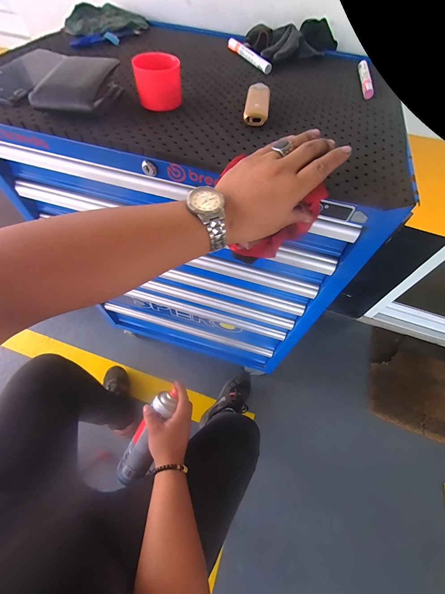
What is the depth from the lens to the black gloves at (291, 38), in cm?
47.6
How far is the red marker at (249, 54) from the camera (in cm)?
47.8
